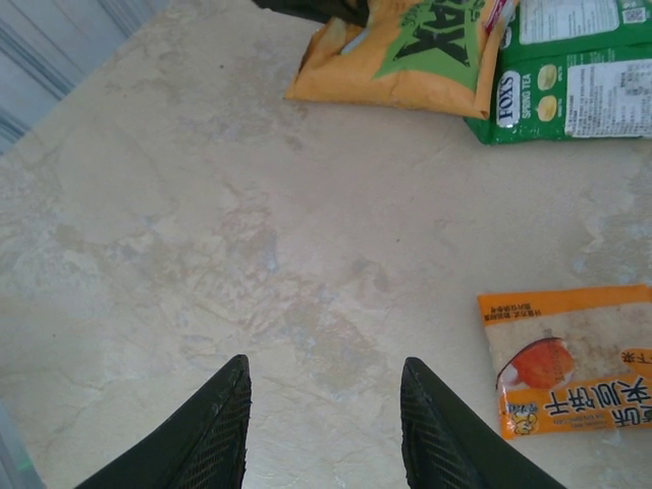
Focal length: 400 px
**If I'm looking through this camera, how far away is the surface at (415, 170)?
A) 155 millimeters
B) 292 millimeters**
B

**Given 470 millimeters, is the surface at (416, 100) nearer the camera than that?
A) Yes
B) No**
A

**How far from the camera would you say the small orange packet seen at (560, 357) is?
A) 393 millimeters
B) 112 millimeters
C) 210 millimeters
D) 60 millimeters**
C

